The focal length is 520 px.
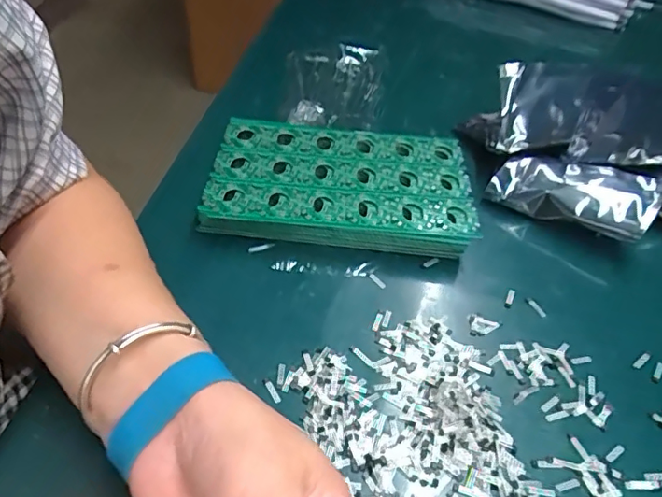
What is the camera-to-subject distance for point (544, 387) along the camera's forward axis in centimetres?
34.1

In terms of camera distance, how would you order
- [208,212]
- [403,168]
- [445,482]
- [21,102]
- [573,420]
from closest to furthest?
1. [21,102]
2. [445,482]
3. [573,420]
4. [208,212]
5. [403,168]

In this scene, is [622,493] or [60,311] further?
[622,493]

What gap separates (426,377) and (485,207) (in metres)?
0.185

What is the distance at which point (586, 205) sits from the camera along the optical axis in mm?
421

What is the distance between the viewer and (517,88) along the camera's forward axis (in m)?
0.458

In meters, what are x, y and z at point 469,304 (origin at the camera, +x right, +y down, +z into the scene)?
(0.099, 0.040, 0.382)

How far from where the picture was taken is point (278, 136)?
17.60 inches

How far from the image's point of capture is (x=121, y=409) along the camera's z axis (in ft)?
0.747

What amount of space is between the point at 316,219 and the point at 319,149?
85mm

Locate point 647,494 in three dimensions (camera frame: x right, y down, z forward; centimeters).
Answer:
(17.5, 13.6, 29.8)

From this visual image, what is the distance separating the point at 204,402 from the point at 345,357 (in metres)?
0.135

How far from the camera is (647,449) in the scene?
31.6cm

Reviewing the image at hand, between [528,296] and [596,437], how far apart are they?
10.8 centimetres

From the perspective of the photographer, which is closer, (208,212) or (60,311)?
(60,311)

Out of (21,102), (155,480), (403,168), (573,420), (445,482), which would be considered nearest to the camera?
(155,480)

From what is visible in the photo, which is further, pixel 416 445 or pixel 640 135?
pixel 640 135

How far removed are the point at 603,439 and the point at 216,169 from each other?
325 millimetres

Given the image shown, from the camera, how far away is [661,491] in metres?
0.300

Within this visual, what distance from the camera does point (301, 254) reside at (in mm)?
397

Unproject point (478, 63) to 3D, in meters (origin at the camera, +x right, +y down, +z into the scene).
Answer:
(0.163, -0.205, 0.587)

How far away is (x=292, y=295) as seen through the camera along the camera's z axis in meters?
0.374

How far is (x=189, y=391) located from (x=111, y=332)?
0.055 meters
